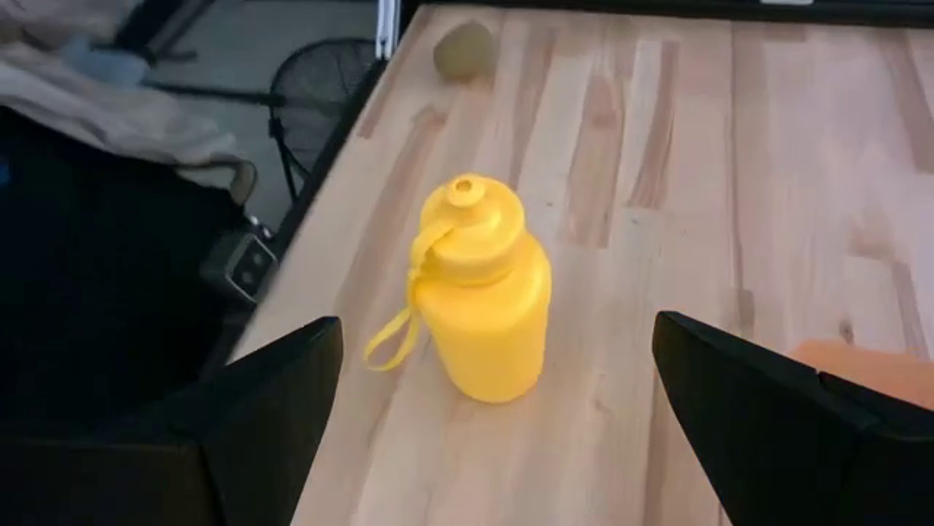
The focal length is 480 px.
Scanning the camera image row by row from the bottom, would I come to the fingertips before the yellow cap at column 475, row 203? yes
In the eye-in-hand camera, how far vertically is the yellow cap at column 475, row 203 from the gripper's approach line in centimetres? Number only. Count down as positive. -0.9
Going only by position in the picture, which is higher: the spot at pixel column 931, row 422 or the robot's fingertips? the robot's fingertips
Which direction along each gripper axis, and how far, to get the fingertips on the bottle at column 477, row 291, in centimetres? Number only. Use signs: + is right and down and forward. (-0.5, 3.4, 10.1)
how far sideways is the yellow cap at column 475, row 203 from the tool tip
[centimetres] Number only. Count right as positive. -0.7
